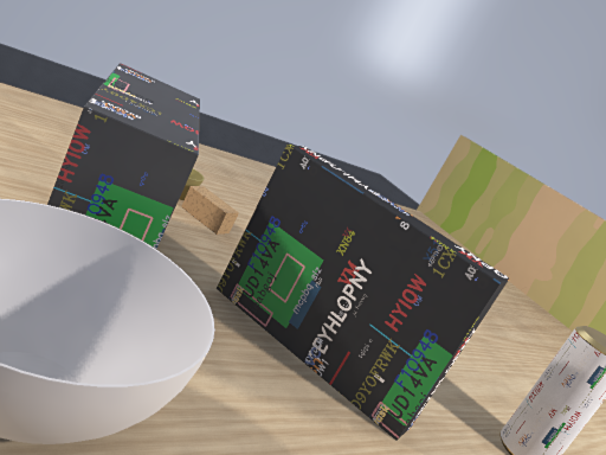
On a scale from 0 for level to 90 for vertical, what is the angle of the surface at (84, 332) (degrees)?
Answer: 42°.
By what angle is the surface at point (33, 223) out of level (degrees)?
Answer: 82°.
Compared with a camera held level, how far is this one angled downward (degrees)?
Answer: 17°.
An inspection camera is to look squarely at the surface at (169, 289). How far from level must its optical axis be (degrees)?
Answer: 9°.
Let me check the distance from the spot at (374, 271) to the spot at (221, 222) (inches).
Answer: 10 in.
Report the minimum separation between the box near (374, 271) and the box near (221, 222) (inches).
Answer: 4 in.
